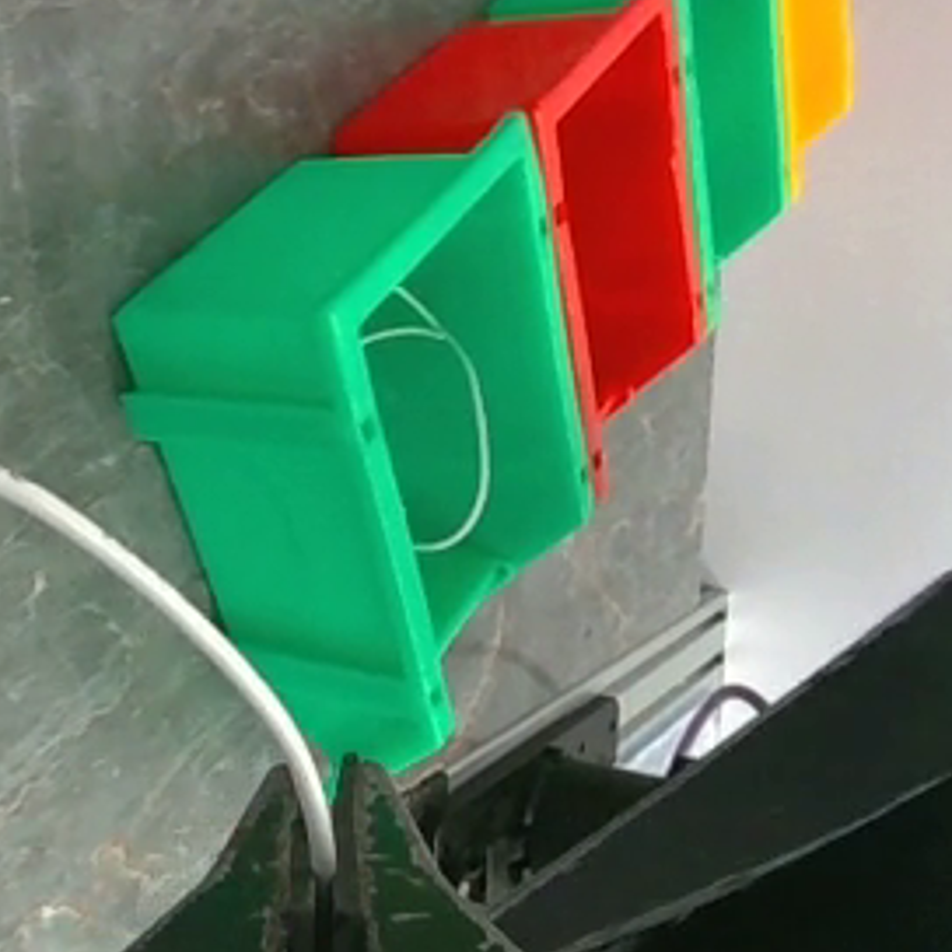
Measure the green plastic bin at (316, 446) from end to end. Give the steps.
Actual size ≈ 18.0 cm
Opposite edges: (307, 161), (426, 759)
Size in pixels = √((426 − 307)² + (759 − 161)²) = 610 px
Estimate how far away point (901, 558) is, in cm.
82.6
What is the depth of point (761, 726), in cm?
16.5
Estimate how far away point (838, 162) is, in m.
0.798
